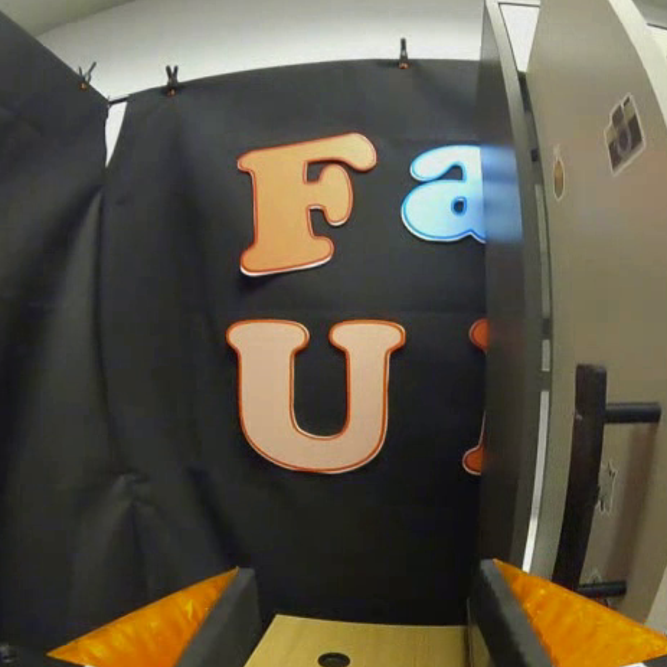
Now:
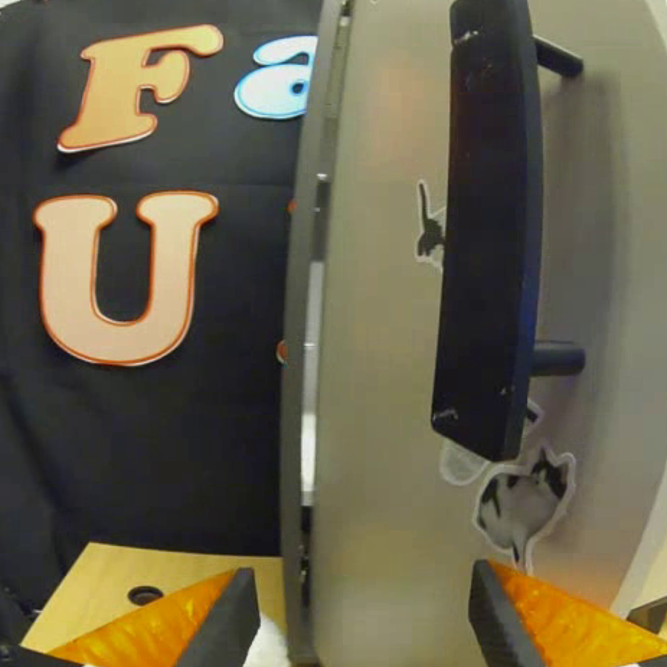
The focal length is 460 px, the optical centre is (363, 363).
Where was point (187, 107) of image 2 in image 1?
[359, 228]
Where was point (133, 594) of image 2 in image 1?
[321, 660]
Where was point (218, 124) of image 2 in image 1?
[391, 248]
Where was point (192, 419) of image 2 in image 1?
[384, 517]
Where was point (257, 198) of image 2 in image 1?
[440, 325]
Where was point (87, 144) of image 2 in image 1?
[269, 268]
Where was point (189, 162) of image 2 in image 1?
[370, 287]
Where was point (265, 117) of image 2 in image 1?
[435, 240]
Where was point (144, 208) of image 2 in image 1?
[336, 335]
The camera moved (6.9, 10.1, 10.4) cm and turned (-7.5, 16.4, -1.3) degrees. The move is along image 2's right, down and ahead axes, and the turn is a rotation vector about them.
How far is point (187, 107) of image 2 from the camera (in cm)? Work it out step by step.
Match in image 1: (359, 228)
Lens distortion: too large to triangulate
Depth ≈ 57.6 cm
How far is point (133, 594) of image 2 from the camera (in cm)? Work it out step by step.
Match in image 1: (321, 660)
Lens distortion: too large to triangulate
Depth ≈ 51.3 cm
